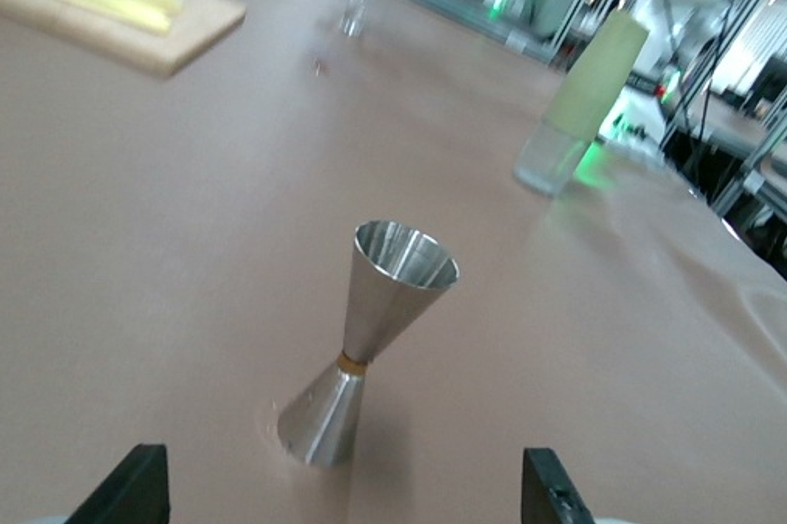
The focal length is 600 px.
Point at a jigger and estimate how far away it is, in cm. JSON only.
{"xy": [320, 411], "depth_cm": 29.0}
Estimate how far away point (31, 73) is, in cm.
49.7
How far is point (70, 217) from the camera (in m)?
0.36
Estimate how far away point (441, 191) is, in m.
0.65
